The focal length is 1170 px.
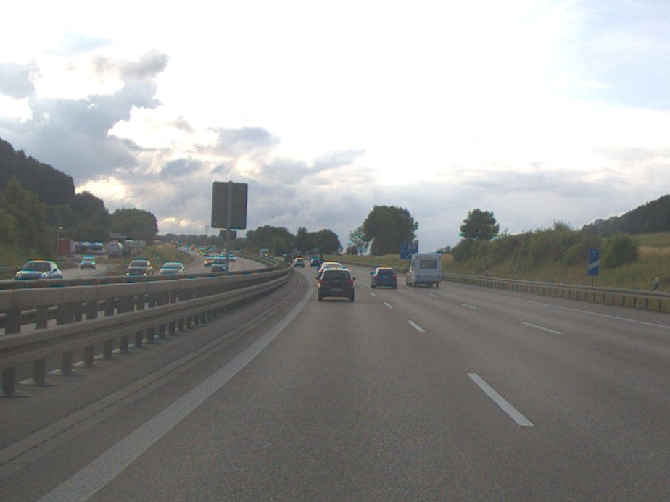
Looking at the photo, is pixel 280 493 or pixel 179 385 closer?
pixel 280 493

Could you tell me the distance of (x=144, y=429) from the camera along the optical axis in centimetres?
1091

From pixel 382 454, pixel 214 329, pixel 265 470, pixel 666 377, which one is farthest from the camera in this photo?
pixel 214 329

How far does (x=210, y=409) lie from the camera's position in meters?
12.5

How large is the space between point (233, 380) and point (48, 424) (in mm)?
4857

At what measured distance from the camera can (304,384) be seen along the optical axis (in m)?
15.3

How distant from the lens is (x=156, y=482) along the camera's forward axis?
8.33 m

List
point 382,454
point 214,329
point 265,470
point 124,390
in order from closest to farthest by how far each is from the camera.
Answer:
point 265,470 → point 382,454 → point 124,390 → point 214,329

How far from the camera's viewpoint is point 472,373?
55.9 ft

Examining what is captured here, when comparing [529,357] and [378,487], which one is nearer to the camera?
[378,487]

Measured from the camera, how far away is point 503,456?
9.49 m

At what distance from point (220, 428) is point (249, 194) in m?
32.2

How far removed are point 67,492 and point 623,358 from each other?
1395 cm

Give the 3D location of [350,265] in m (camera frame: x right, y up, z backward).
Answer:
(0.69, -0.62, -51.50)

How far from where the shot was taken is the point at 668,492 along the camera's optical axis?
8.03 m

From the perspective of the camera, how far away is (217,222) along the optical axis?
4285 centimetres

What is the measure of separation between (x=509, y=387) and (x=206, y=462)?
22.2ft

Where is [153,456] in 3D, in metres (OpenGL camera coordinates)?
(-1.43, -1.55, -9.33)

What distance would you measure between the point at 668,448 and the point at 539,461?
52.5 inches

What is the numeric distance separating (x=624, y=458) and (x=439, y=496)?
2397mm

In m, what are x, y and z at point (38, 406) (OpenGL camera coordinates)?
(-3.07, -1.54, -12.36)

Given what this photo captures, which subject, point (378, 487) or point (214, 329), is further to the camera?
point (214, 329)

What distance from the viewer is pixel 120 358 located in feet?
60.5
